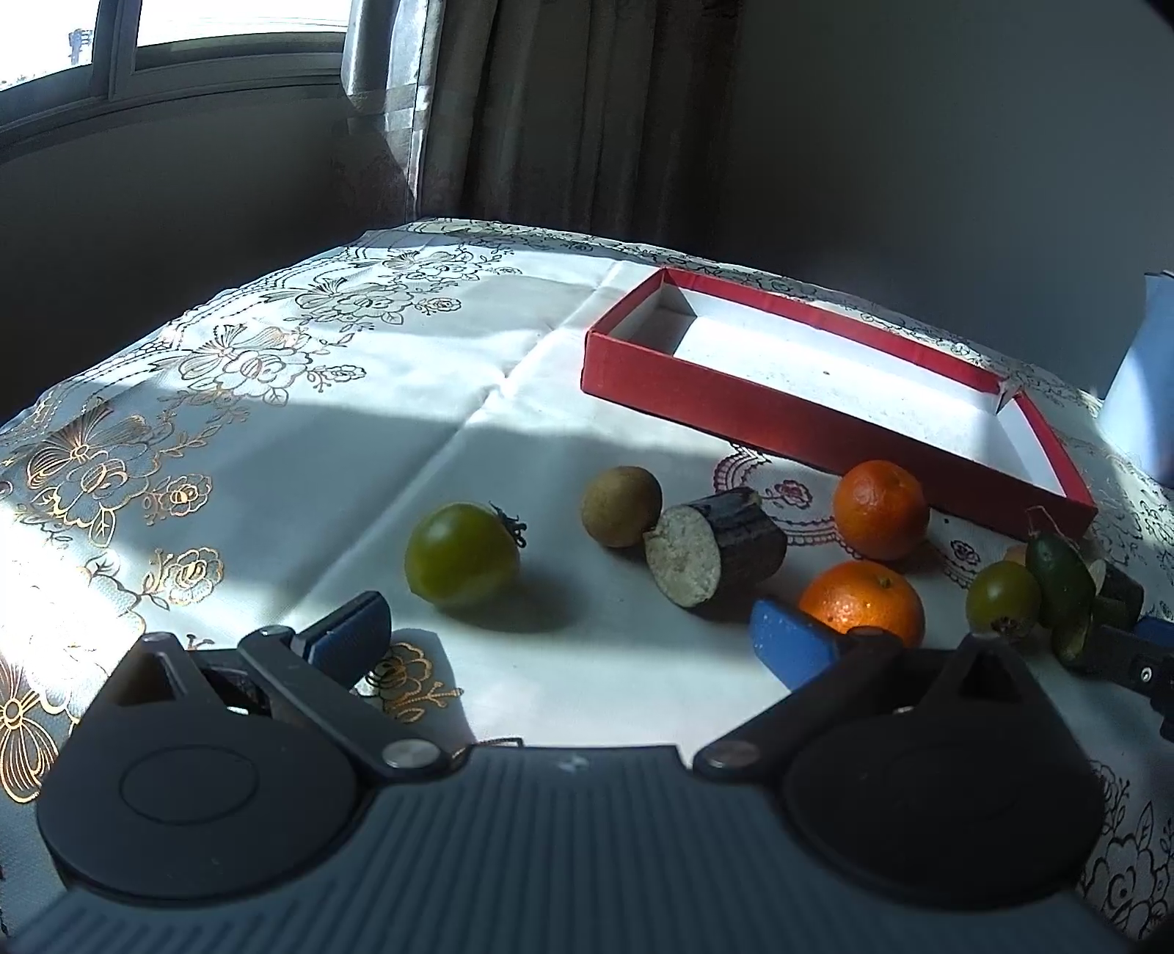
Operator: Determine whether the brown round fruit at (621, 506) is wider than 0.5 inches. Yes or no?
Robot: Yes.
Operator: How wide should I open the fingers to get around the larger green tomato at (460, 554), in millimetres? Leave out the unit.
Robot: 34
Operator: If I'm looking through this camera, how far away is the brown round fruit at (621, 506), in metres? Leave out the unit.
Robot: 0.186
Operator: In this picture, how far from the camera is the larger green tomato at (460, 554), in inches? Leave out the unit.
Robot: 6.0
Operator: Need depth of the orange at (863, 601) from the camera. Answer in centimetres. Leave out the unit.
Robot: 14.1
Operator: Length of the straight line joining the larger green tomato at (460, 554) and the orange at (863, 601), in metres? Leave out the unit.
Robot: 0.119
